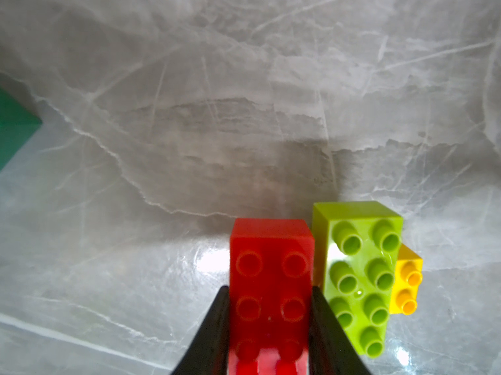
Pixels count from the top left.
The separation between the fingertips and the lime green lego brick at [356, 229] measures five centimetres.
